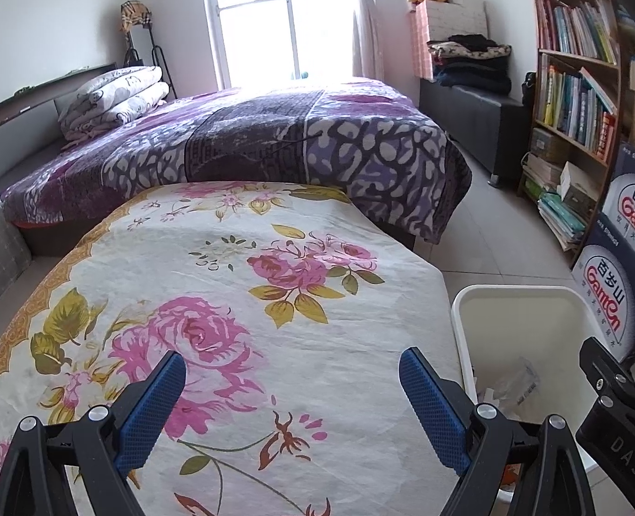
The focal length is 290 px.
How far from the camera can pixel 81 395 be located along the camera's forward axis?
0.188 metres

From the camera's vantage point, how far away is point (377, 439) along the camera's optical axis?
0.174 m

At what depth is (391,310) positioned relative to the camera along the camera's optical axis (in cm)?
26.8

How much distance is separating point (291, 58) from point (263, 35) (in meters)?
0.352

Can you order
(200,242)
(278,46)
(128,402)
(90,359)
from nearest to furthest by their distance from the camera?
1. (128,402)
2. (90,359)
3. (200,242)
4. (278,46)

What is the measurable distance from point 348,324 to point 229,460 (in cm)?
15.8

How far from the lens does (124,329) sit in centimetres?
25.8

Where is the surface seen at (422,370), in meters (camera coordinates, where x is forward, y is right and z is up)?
(0.093, 0.039, -0.040)

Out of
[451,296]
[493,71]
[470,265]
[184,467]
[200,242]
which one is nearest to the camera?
[184,467]

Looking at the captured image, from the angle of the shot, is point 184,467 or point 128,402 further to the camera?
point 184,467

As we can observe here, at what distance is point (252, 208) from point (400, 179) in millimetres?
267

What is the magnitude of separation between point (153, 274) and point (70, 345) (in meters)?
0.147

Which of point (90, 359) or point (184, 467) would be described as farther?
point (90, 359)

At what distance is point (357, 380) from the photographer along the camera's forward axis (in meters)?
0.214

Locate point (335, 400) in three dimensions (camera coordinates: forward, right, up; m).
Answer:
(0.202, 0.016, -0.110)

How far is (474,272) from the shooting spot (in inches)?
26.90

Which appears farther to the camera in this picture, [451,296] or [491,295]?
[451,296]

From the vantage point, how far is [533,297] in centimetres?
27.3

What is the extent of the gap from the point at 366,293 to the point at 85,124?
193.1 cm

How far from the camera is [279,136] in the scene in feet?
1.707

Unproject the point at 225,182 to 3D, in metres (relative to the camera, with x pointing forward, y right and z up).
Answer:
(0.528, -0.178, 0.151)

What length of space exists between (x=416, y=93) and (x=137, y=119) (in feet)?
7.156

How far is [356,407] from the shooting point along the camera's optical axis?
195 millimetres
